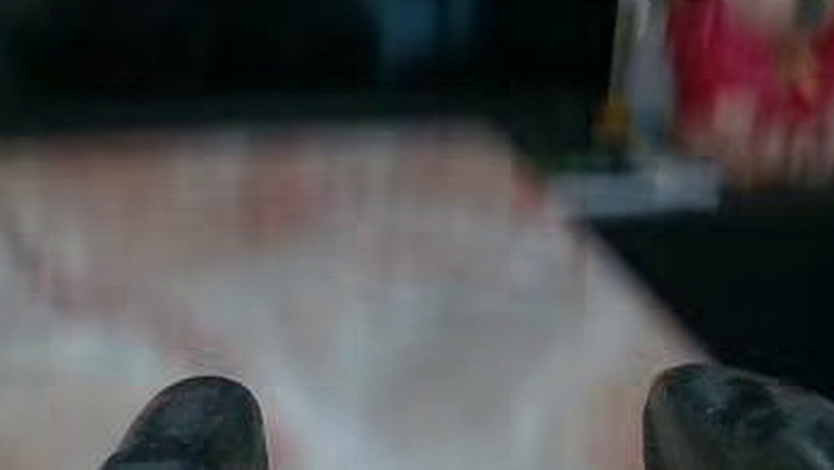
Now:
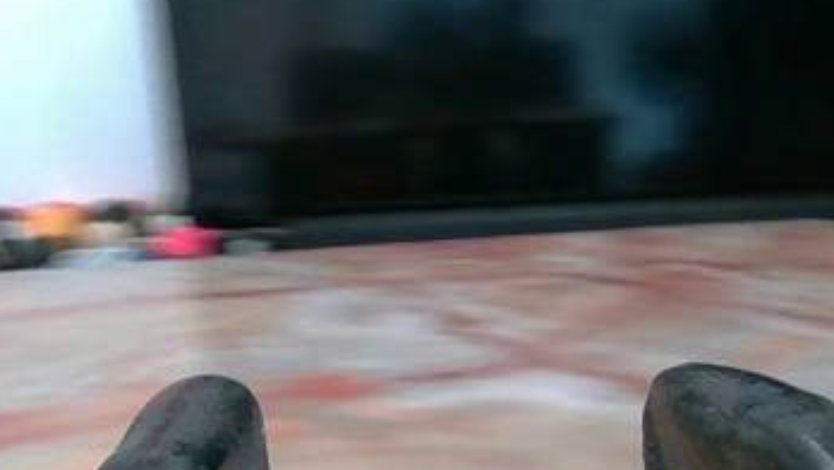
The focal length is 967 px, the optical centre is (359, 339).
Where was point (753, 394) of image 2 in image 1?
on the gripper
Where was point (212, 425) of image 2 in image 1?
on the gripper
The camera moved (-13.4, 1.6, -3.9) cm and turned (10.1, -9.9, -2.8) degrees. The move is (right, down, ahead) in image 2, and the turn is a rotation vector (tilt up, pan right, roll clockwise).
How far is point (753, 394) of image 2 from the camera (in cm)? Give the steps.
In image 1: it moves with the camera, so can't triangulate
Depth ≈ 8.6 cm
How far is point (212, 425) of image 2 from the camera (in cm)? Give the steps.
In image 1: it moves with the camera, so can't triangulate
Depth ≈ 8.4 cm
